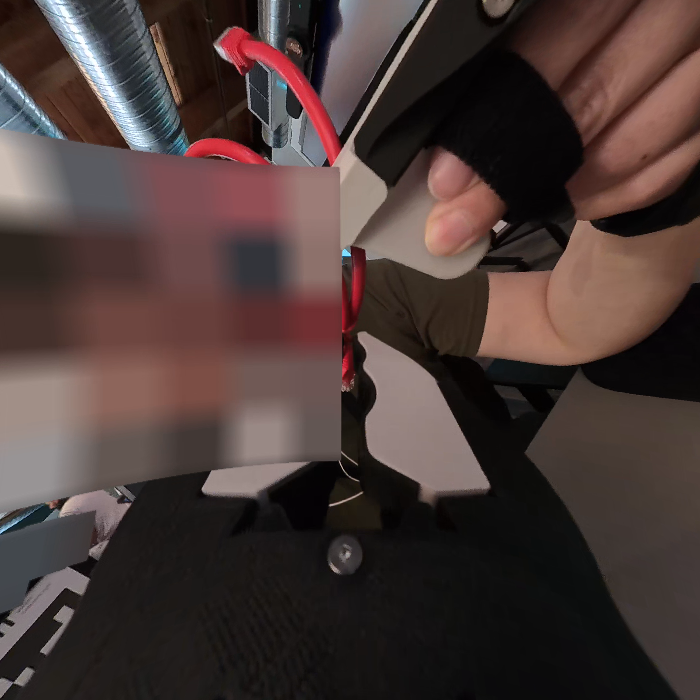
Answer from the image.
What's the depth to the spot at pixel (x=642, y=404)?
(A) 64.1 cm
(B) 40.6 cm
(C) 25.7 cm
C
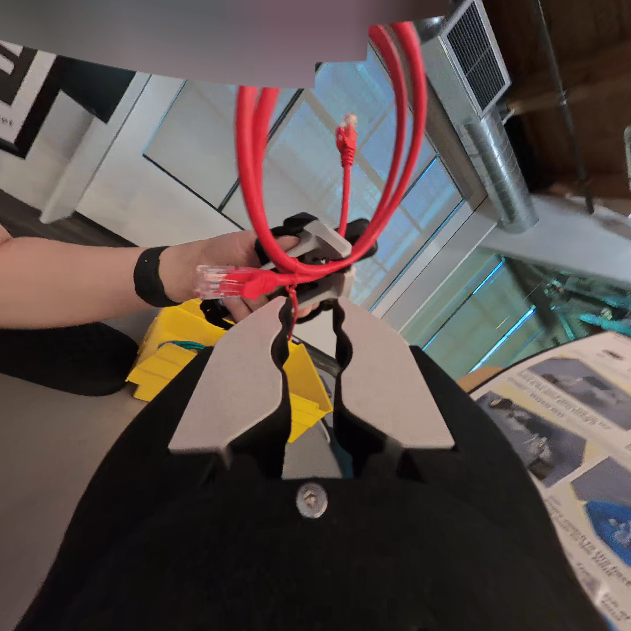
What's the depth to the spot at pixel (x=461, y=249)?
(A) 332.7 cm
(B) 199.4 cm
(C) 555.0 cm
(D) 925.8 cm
A
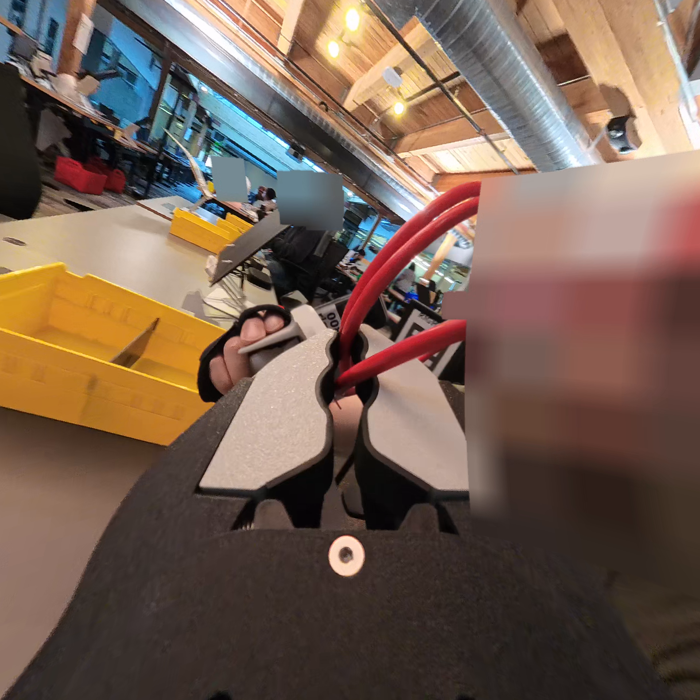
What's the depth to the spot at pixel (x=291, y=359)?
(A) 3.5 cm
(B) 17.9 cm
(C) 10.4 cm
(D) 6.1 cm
C
